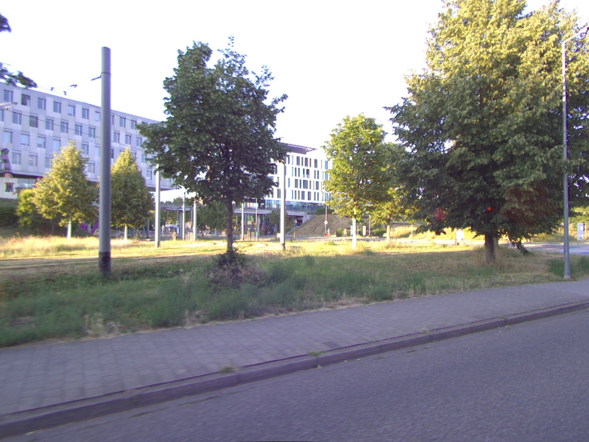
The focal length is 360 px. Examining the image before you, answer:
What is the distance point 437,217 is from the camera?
15139 millimetres

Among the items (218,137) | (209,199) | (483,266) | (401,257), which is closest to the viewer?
(209,199)

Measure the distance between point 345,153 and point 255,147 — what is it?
13046mm

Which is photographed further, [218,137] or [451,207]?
[451,207]

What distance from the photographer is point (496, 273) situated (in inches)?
445

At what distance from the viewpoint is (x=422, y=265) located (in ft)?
47.6

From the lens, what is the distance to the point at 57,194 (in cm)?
3323

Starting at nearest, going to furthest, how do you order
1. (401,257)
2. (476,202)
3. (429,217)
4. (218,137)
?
1. (218,137)
2. (476,202)
3. (429,217)
4. (401,257)

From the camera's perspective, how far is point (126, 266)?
11.4 metres

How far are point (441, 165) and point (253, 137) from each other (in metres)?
8.10

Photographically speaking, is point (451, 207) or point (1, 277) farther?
point (451, 207)

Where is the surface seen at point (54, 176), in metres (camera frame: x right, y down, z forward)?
(-22.94, -4.05, 33.81)

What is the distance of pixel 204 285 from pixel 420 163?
32.6 ft

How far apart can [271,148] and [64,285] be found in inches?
244

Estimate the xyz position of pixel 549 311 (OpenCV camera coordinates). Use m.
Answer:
(4.98, 1.70, 7.28)

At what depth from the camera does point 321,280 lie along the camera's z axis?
9.42 metres

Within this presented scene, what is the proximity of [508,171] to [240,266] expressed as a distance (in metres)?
9.07

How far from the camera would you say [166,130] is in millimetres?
8518

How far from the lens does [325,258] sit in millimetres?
16553

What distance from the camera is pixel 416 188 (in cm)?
1553

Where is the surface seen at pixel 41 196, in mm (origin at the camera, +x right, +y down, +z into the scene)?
(-24033, -2212, 33472)

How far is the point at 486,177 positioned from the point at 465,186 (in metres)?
0.78

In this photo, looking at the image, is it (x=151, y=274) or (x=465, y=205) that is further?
(x=465, y=205)
